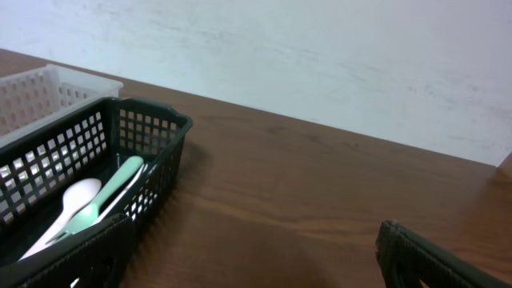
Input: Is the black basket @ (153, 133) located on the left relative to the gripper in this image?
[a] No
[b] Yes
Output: b
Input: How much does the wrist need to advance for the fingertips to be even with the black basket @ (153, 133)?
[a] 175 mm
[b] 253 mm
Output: b
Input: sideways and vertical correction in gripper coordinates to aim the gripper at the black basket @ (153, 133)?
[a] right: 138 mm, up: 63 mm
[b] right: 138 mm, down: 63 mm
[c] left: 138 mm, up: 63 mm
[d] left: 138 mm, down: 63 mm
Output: d
